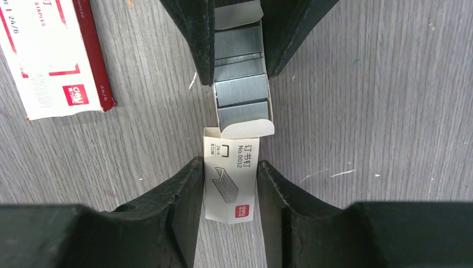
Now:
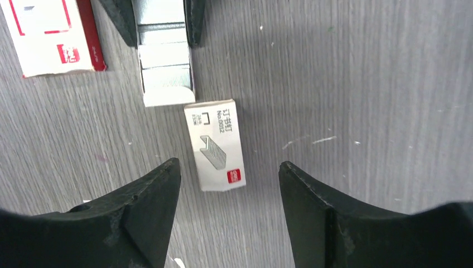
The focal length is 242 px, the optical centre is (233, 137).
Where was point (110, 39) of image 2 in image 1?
[119, 74]
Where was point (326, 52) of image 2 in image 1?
[350, 85]
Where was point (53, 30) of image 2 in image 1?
[58, 71]
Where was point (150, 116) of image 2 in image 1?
[162, 152]
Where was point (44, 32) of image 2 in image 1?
[49, 74]
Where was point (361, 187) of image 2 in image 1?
hidden
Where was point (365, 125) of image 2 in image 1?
[387, 158]
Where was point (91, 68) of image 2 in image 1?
[99, 109]
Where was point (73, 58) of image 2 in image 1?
[80, 100]
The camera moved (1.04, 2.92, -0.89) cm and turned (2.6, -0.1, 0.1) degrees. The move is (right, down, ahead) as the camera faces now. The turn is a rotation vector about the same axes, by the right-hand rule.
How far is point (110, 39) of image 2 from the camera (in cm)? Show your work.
In image 1: (119, 74)
Lens distortion: small
Corrected for the turn = (119, 74) rotated by (-2.6, 0.1, -0.1) degrees = (121, 86)
Parallax in y = 86 − 39 = 47 px
Pixels from centre = 86 − 137 = -51 px
Depth = (focal length × move down − pixels from centre × move ahead) ÷ parallax = (242 × 2.92 − (-51) × (-0.89)) ÷ 47 = (706.64 − 45.39) ÷ 47 = 661.25 ÷ 47 = 14.1 cm
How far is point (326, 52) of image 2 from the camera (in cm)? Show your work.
In image 1: (350, 85)
Lens distortion: small
Corrected for the turn = (350, 85) rotated by (-2.6, 0.1, -0.1) degrees = (349, 96)
Parallax in y = 96 − 52 = 44 px
Pixels from centre = 96 − 137 = -41 px
Depth = (focal length × move down − pixels from centre × move ahead) ÷ parallax = (242 × 2.92 − (-41) × (-0.89)) ÷ 44 = (706.64 − 36.49) ÷ 44 = 670.15 ÷ 44 = 15.2 cm
